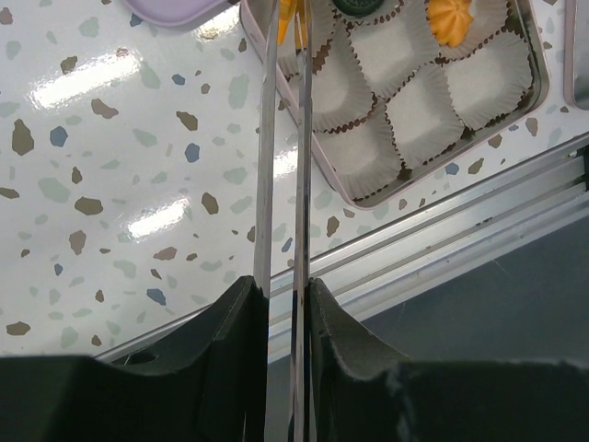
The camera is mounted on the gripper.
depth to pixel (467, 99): 318 millimetres
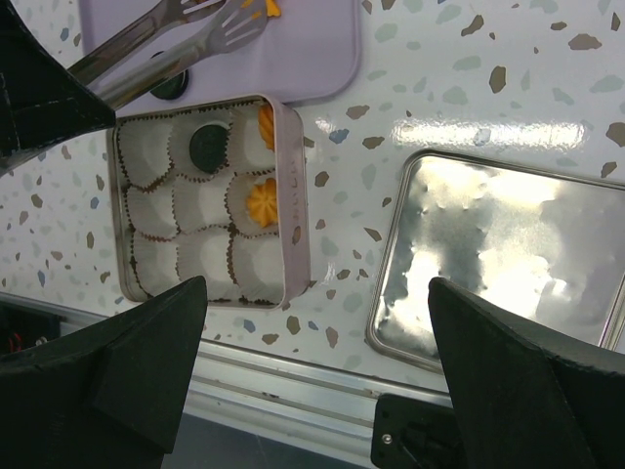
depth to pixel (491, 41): 301 millimetres
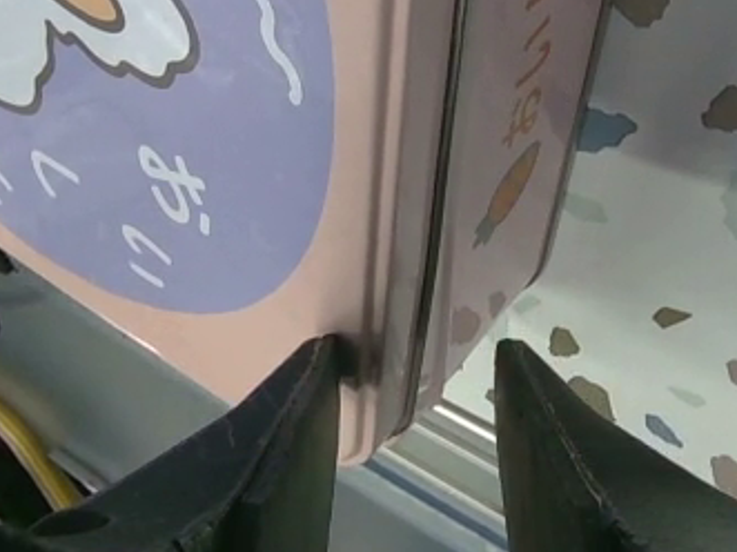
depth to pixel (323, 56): 118 millimetres
